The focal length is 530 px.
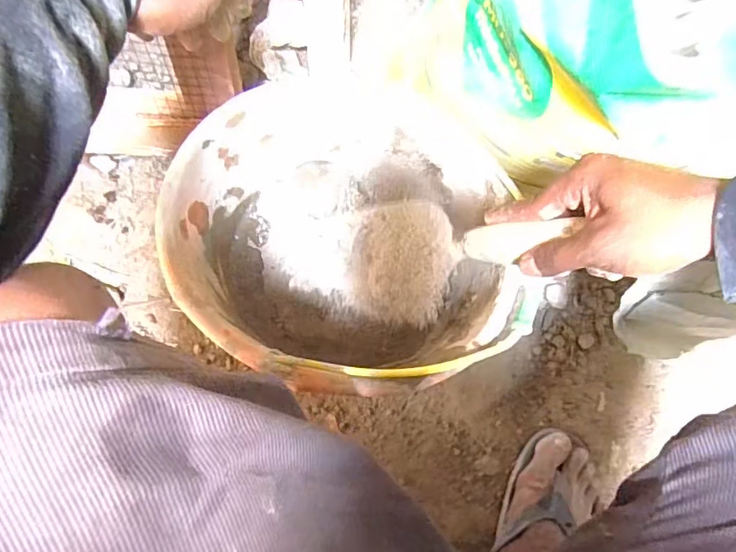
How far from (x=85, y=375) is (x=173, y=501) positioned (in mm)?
68

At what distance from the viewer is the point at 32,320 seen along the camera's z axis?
209mm

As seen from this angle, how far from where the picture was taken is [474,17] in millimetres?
398

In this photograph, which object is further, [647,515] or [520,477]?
[520,477]

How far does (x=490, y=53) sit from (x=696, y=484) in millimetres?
316

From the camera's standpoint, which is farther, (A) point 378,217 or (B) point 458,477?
(B) point 458,477

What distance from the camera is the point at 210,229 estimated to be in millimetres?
517

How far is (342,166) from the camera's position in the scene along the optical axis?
582mm

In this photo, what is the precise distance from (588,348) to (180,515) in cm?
55.8

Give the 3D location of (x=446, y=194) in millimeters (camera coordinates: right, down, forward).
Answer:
(81, -83, 540)

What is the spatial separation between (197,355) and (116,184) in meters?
0.243

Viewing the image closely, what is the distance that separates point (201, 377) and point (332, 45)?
1.825 ft

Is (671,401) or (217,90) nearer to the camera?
(217,90)

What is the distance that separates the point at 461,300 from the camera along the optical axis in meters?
0.524

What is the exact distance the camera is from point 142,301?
628 mm

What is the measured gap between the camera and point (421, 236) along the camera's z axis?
0.454 metres

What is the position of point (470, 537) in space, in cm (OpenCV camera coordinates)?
(11.9, 30.2, 60.9)

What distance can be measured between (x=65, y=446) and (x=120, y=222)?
49.2 centimetres

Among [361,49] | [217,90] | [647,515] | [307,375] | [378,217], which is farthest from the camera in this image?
[361,49]

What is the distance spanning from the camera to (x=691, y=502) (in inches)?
11.47

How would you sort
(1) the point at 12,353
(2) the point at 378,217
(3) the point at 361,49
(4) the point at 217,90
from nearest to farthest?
(1) the point at 12,353, (2) the point at 378,217, (4) the point at 217,90, (3) the point at 361,49

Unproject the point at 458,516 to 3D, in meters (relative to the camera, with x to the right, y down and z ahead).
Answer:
(0.105, 0.280, 0.612)

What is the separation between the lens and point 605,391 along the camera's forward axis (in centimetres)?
65.4
